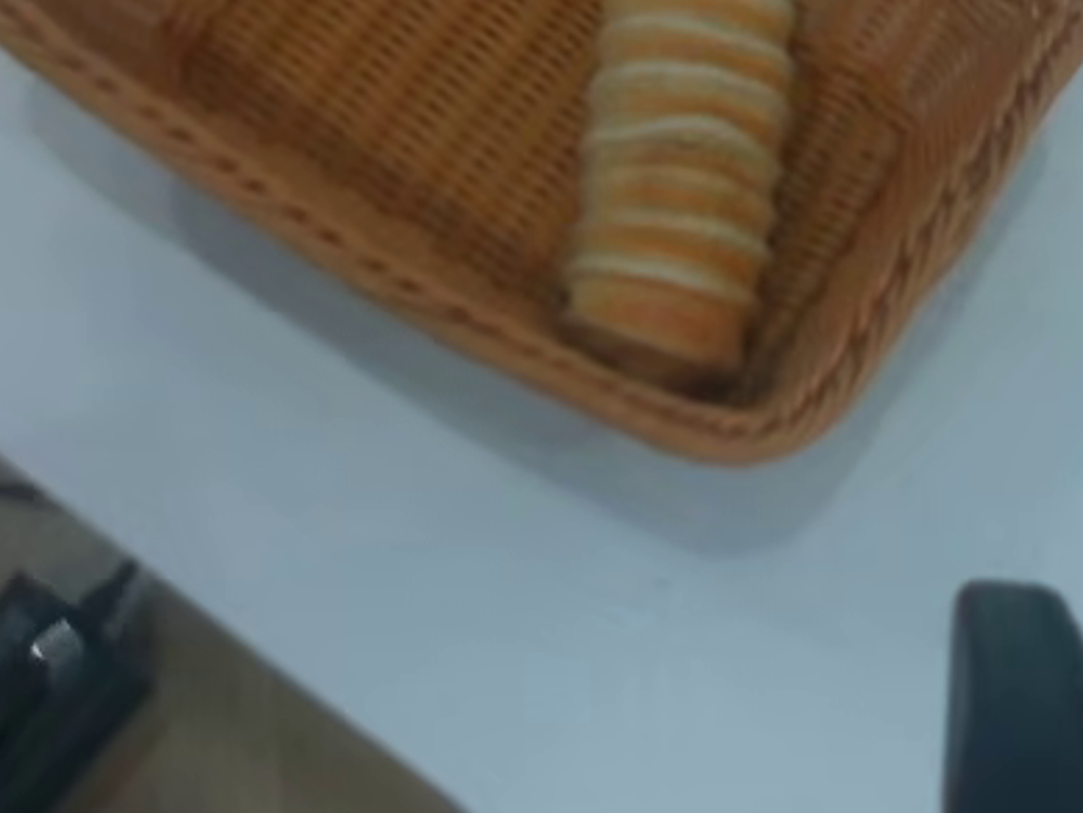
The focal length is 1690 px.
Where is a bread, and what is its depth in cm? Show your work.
Location: (691, 84)
Edges: (585, 147), (778, 176)
Apparent size = √((778 − 585)² + (176 − 147)²) = 195 px
True size ≈ 5.8 cm
Depth = focal length × true size / apparent size = 1690 × 5.8 / 195 = 50.3 cm
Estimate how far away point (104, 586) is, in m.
1.32
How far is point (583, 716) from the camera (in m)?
0.49
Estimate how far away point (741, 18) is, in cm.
52.0
